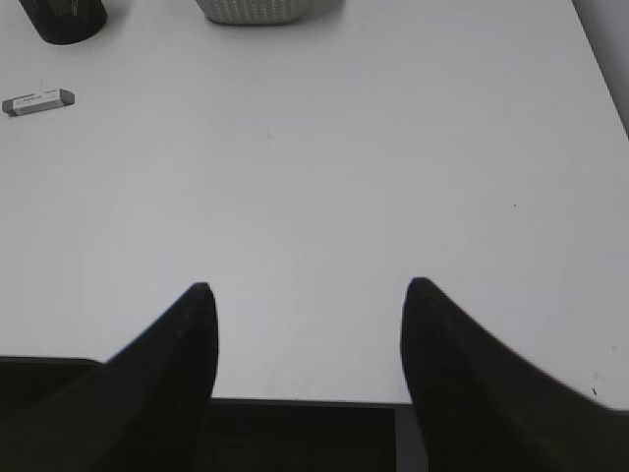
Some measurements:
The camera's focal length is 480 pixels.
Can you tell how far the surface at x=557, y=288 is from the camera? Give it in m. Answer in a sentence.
The z-distance from the camera to the surface at x=557, y=288 is 0.356m.
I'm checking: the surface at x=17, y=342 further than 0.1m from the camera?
yes
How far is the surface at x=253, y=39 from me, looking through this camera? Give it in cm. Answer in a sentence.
The depth of the surface at x=253, y=39 is 51.8cm.
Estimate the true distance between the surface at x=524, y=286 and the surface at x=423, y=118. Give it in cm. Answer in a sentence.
The surface at x=423, y=118 lies at a distance from the surface at x=524, y=286 of about 17.8cm.
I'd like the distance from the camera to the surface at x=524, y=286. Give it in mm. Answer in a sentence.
The surface at x=524, y=286 appears at a camera distance of 357mm.
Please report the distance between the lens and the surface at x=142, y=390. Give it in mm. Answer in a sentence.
The range from the camera to the surface at x=142, y=390 is 75mm.
